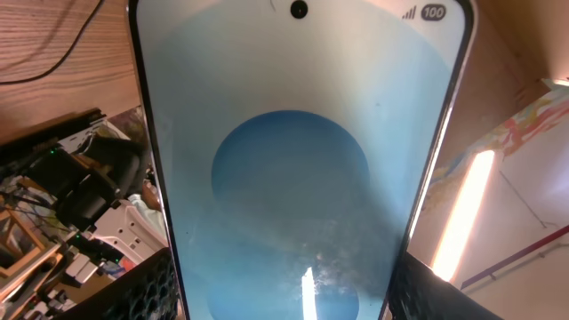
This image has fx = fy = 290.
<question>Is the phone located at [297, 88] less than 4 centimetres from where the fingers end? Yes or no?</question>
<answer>No.</answer>
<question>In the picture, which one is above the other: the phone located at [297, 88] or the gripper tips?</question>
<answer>The phone located at [297, 88].</answer>
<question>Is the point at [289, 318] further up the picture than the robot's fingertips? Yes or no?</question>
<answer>No.</answer>
